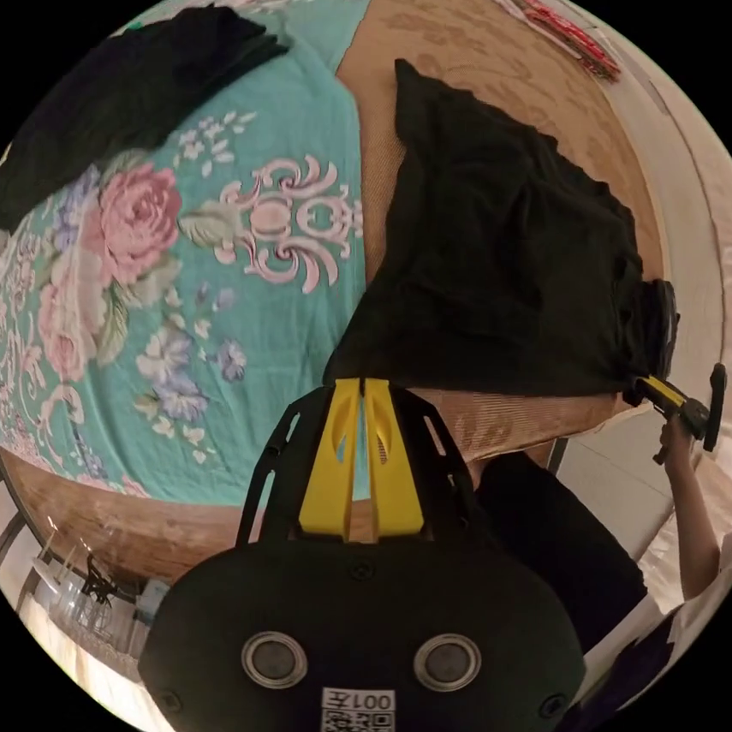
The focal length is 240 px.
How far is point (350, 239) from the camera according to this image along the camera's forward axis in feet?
0.642

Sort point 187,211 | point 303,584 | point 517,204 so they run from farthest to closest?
point 517,204
point 187,211
point 303,584

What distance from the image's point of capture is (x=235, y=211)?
0.170 meters

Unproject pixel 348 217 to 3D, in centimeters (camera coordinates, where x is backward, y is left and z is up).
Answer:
(-19.2, 1.6, 13.1)

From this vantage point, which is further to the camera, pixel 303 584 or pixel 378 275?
pixel 378 275

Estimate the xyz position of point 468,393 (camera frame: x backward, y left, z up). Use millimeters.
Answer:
(-230, -104, -26)

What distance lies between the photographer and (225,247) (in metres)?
0.173

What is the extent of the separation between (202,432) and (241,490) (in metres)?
0.073

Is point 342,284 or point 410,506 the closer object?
point 410,506

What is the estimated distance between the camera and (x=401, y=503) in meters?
0.065

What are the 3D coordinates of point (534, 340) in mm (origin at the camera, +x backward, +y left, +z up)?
(-248, -201, 34)

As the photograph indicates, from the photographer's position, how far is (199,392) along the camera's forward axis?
18.3 cm

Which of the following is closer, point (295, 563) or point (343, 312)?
point (295, 563)

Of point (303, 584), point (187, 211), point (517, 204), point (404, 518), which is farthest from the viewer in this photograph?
point (517, 204)

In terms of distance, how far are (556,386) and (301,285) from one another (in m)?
0.324

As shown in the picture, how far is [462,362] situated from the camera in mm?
231

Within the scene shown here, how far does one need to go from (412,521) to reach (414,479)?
0.015 m

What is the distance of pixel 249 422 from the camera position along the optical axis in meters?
0.194

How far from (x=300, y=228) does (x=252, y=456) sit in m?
0.207

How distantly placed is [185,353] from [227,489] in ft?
0.461

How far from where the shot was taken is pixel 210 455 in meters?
0.192

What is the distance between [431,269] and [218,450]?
10.22 inches

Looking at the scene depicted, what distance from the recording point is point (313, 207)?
0.184 meters
